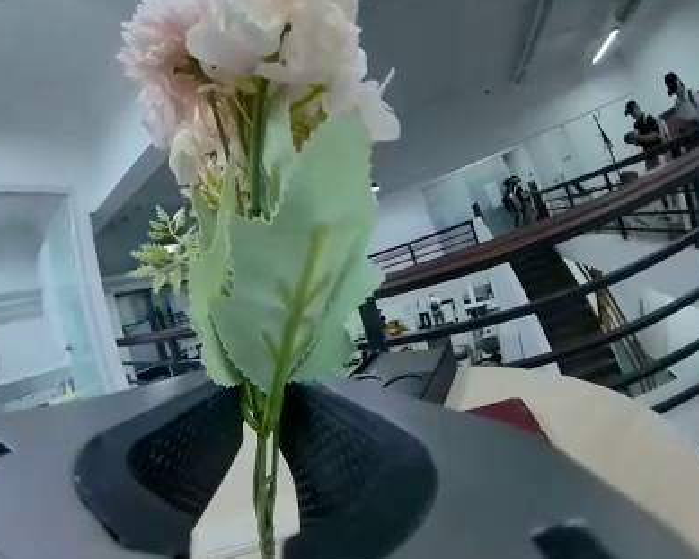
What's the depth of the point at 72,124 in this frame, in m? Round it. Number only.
1.27
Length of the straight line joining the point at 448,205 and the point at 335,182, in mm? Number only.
5611
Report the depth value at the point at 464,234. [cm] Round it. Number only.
509
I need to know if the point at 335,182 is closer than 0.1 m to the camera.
yes
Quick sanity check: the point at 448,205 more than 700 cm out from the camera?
no
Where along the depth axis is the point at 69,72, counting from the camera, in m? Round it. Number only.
0.98
